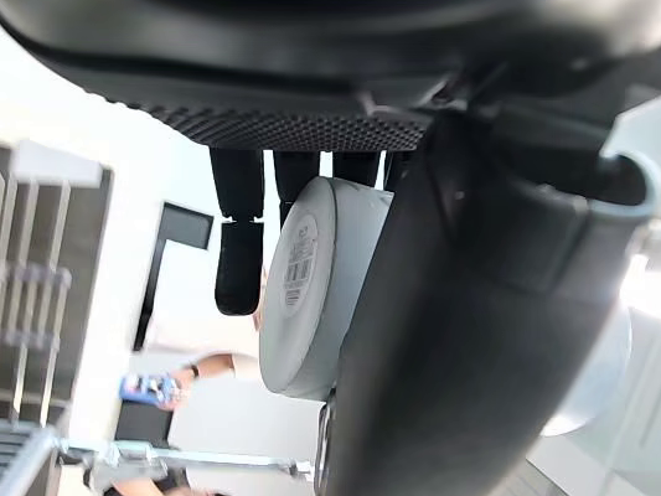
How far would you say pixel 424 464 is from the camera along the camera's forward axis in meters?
0.061

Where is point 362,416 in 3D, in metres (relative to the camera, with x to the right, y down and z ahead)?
(0.006, 0.029, 0.063)

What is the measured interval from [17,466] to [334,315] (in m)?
0.548

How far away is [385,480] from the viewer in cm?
6.5

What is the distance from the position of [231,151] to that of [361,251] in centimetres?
6.1

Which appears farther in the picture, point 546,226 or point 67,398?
point 67,398

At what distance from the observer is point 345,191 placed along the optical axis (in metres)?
0.102

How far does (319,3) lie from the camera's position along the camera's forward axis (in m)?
0.039

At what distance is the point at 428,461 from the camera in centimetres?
6.0

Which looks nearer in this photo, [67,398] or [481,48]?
[481,48]

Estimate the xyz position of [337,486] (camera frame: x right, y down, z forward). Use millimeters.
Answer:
(1, 48, 73)

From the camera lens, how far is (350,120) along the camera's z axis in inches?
2.97

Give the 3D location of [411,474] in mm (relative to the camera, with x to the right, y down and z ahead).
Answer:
(14, 39, 62)

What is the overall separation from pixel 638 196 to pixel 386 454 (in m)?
0.053

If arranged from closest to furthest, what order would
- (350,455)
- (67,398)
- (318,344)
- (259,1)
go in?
(259,1), (350,455), (318,344), (67,398)

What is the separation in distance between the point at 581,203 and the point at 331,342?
0.064 meters

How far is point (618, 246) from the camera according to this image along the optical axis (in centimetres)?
4.7

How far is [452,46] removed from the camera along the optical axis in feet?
0.140

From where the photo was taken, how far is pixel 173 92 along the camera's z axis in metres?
0.054

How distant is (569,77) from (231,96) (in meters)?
0.043

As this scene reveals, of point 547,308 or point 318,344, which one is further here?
point 318,344

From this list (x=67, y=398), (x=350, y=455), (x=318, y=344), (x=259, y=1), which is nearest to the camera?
(x=259, y=1)
